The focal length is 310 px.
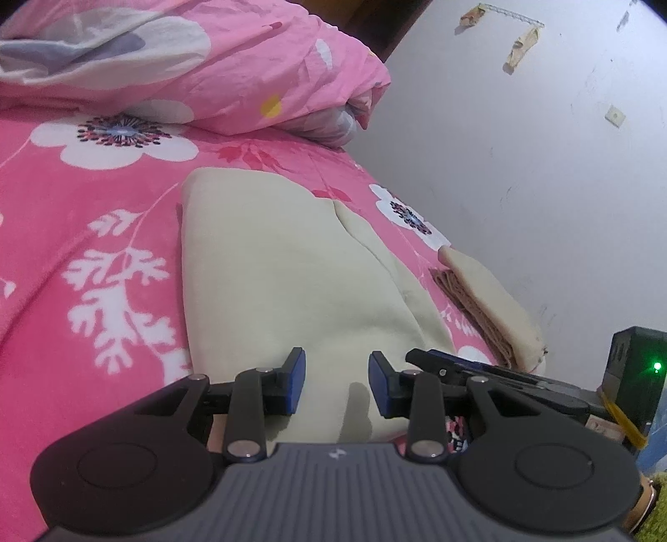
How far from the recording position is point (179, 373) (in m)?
0.15

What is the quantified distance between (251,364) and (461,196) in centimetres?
145.9

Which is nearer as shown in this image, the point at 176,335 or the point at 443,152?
the point at 176,335

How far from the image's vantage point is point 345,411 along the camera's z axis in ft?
0.52

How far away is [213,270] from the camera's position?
0.549ft

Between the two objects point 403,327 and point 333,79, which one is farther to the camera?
point 333,79

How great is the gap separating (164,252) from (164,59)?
0.951ft

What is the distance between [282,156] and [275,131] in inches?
6.04

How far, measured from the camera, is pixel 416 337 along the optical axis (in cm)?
25.3

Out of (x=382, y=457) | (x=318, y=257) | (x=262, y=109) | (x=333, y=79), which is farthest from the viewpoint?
(x=333, y=79)

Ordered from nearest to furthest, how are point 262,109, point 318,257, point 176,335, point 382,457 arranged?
point 382,457 < point 176,335 < point 318,257 < point 262,109

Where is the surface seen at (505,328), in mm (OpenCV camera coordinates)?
(228, 54, 376)

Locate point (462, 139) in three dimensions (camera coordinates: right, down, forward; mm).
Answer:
(627, -740, 1335)

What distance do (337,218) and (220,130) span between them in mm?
297

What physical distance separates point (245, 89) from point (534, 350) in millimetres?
569

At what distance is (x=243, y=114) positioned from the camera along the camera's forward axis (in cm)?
43.7

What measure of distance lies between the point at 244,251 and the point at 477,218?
4.479 feet

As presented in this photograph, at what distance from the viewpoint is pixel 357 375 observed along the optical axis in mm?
180

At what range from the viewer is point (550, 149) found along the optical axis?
40.73 inches

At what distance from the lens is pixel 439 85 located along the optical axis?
1396 mm

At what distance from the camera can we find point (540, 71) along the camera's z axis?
98.1 centimetres

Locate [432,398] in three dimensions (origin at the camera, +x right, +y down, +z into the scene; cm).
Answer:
(2.9, 3.3, 8.7)

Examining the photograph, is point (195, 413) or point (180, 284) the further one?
point (180, 284)
